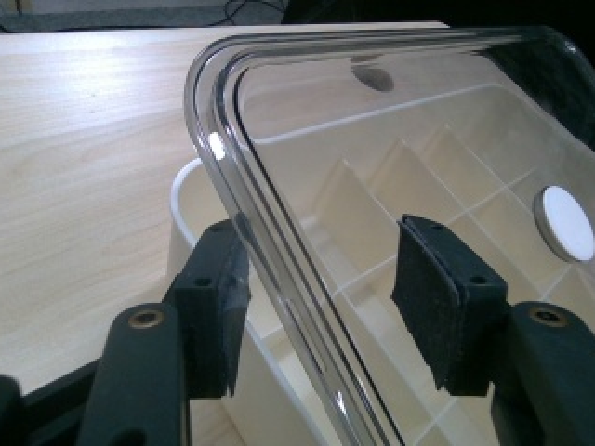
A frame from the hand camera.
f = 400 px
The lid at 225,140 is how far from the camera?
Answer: 9.5 cm
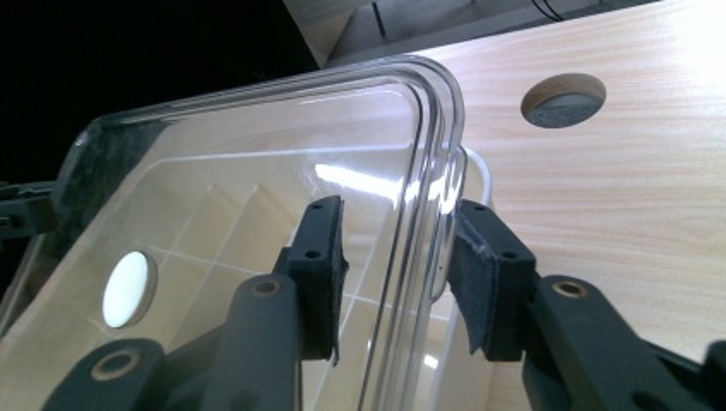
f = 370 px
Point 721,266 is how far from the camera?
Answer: 15.4 cm
